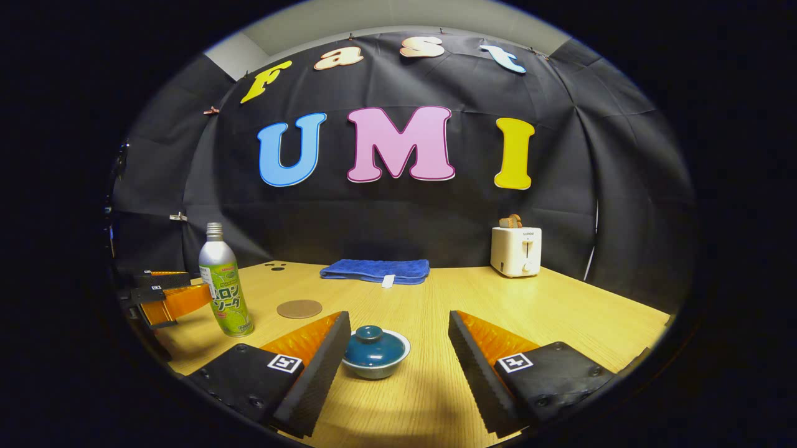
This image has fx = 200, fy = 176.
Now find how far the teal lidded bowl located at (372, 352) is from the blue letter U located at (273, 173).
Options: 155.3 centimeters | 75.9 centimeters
75.9 centimeters

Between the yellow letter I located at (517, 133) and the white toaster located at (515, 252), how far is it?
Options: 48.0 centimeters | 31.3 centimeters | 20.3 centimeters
48.0 centimeters

